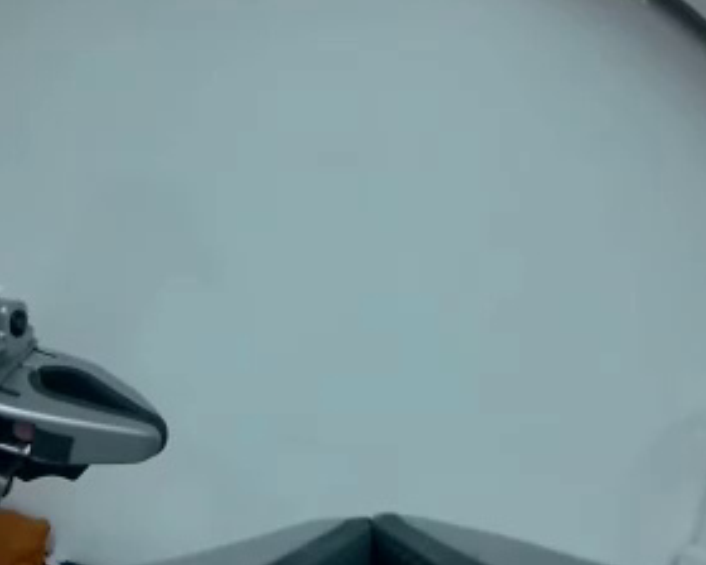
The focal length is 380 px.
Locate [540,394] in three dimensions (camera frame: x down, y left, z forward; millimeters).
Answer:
(241, -415, 760)

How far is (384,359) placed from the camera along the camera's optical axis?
729 millimetres

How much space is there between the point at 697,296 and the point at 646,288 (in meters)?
0.23

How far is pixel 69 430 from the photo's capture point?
175mm

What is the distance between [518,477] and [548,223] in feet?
1.92

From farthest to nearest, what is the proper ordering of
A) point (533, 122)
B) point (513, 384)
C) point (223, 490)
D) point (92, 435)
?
point (533, 122)
point (513, 384)
point (223, 490)
point (92, 435)

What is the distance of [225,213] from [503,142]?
64.2 cm

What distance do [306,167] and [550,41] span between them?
810 millimetres

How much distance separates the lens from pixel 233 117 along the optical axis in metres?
0.78

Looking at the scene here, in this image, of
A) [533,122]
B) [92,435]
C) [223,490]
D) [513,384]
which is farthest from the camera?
[533,122]

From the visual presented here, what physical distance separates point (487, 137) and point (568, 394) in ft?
2.04

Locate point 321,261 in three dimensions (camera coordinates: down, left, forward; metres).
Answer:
(-0.043, 0.062, 0.748)

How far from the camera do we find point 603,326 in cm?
80.8

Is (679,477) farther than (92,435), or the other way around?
(679,477)

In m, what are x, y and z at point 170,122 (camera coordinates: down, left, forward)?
(-0.351, 0.391, 0.761)

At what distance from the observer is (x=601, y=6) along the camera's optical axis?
100.5cm

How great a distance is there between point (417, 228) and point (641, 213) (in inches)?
25.71

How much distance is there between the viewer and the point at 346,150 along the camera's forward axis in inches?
31.29

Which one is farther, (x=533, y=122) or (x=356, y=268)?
(x=533, y=122)

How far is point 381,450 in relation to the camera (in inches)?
27.45

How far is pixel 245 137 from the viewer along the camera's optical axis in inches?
30.45

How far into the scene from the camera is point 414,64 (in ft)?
2.81

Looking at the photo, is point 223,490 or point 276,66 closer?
point 223,490
